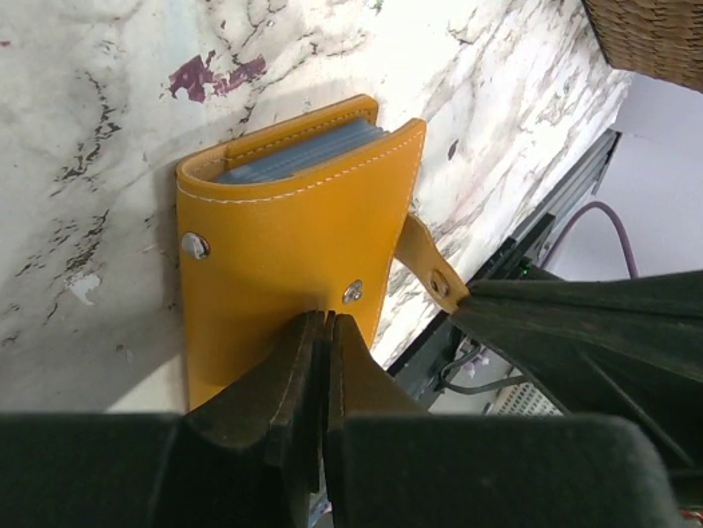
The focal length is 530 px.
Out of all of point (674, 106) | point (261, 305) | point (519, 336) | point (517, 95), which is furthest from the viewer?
point (674, 106)

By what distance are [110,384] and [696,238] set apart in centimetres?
72.9

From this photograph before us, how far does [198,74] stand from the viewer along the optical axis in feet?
0.34

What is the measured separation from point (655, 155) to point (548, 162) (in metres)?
0.31

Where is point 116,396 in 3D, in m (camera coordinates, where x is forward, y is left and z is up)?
(0.128, 0.058, -0.032)

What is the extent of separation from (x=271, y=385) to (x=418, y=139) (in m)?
0.09

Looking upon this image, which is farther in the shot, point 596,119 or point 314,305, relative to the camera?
point 596,119

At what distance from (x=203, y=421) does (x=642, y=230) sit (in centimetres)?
74.8

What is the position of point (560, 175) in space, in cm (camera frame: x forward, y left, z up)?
(48.8, -19.5, 8.2)

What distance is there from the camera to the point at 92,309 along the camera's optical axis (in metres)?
0.11

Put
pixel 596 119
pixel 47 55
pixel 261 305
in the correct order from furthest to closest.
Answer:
pixel 596 119
pixel 261 305
pixel 47 55

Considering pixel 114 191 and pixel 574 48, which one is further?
pixel 574 48

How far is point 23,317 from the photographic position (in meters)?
0.10

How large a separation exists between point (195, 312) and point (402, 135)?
7.0cm

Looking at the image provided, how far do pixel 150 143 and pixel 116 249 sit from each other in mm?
23

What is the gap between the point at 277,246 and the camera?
118 mm

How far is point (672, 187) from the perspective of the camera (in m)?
0.65

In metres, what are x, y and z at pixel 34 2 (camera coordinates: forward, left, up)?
(0.074, 0.045, 0.037)

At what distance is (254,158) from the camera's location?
0.405 ft

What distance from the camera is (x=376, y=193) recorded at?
14.0 cm

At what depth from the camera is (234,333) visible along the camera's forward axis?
0.13 metres

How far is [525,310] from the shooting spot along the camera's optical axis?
6.09 inches

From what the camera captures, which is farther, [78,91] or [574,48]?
[574,48]
